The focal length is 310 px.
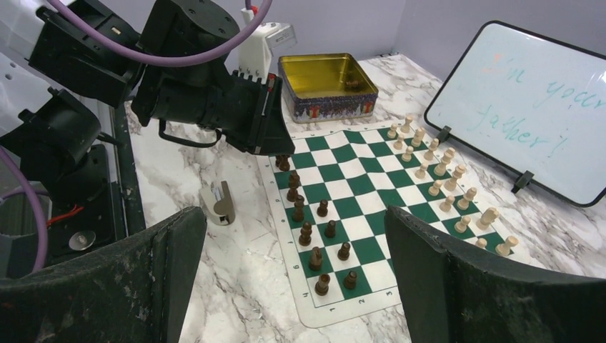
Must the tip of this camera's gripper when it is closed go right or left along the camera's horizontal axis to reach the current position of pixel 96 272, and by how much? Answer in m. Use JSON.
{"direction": "left", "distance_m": 0.045}

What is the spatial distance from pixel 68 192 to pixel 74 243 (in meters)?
0.069

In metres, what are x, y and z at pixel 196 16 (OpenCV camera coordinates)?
(-0.090, -0.130, 0.255)

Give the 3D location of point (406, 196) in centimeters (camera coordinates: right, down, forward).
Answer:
(16.2, 3.6, 49.1)

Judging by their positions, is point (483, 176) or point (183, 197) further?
point (483, 176)

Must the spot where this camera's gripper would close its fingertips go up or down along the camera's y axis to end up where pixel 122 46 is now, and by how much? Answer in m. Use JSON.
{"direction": "up", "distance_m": 0.125}

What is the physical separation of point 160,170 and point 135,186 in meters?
0.044

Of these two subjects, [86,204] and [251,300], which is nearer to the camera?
[251,300]

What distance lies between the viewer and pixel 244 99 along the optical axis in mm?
349

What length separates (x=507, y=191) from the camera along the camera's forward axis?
51.9cm

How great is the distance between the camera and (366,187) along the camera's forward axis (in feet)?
1.628

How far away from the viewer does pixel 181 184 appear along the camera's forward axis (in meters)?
0.473

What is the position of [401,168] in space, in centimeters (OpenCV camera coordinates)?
(16.7, -0.8, 53.4)

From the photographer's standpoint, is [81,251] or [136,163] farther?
[136,163]

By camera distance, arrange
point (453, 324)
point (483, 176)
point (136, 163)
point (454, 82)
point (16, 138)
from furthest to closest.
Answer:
point (454, 82) → point (483, 176) → point (136, 163) → point (16, 138) → point (453, 324)

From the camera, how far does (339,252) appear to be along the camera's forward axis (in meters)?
0.405

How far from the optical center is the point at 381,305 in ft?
1.207

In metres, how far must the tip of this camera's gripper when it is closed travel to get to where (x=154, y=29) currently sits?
0.218

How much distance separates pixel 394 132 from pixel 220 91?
36.9cm

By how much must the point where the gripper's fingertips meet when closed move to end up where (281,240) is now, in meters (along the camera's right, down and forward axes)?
(-0.026, 0.071, 0.270)

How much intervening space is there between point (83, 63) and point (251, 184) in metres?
0.270

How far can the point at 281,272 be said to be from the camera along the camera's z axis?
38.8 cm

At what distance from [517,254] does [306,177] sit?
32.4 centimetres

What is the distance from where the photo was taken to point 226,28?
27.5cm

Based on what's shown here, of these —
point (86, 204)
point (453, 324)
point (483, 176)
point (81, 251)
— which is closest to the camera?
point (453, 324)

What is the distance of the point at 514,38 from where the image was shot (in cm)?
52.3

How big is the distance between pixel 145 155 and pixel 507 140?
0.611m
